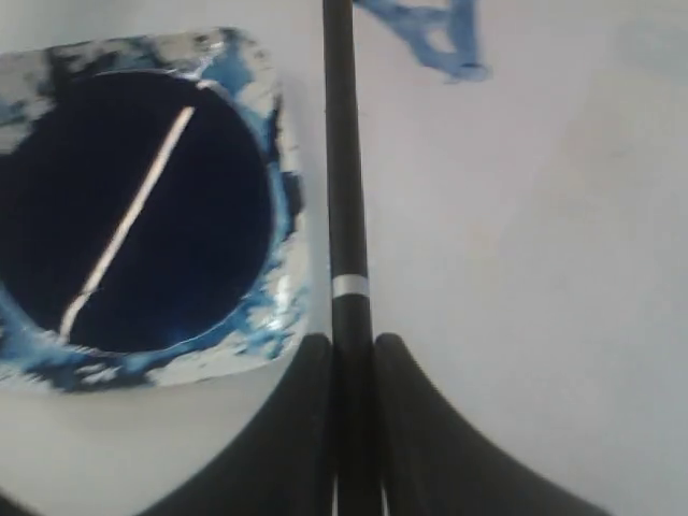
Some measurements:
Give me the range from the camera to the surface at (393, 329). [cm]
roughly 34.1cm

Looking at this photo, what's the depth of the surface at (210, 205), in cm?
roughly 35.8cm

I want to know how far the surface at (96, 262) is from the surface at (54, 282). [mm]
roughly 30mm

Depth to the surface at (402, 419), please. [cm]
roughly 8.2cm

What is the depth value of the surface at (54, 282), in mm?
roughly 352mm

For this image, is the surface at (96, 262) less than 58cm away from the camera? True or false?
true

